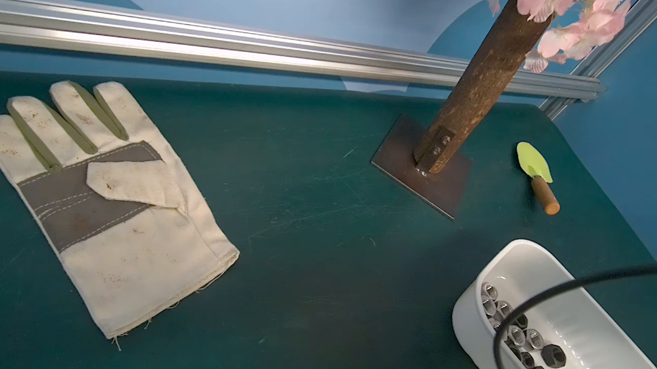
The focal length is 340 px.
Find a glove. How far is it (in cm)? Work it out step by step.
Pixel: (89, 162)
Edge pixels: (58, 113), (176, 302)
Size in the image = sqrt((176 - 58)**2 + (302 - 113)**2) = 223 px
Physical size ~ 21.8 cm
Depth = focal length * physical size / size in the image = 340 * 21.8 / 223 = 33.2 cm
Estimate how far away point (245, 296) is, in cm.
32.2
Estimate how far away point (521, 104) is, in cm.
71.5
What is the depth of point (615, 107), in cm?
68.0
